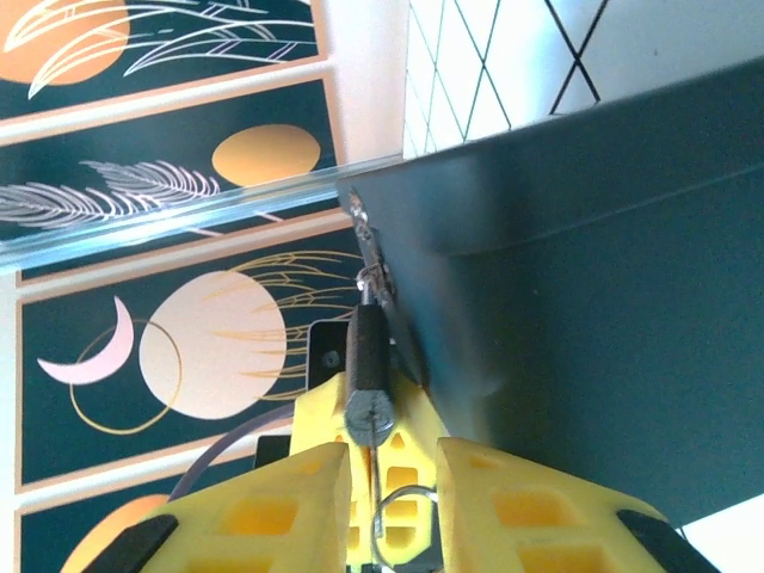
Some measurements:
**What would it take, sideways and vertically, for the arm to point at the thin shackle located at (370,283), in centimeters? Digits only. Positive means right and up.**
-0.6, 0.9

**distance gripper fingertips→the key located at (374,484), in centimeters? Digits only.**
5.3

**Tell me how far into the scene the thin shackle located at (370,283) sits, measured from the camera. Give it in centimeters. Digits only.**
14.7

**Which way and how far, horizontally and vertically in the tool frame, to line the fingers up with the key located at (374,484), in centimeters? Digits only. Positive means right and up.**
-0.4, -4.2

